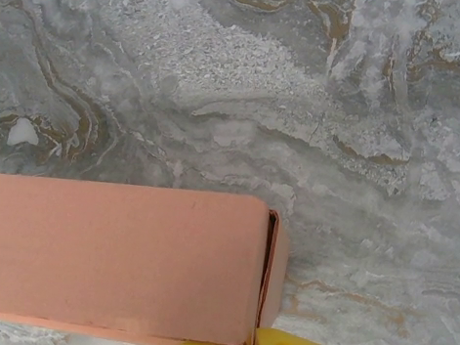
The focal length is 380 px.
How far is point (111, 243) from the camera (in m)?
0.095
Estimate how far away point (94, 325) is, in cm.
8.9
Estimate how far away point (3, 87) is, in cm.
24.3
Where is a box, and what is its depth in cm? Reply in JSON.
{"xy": [141, 265], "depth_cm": 9.2}
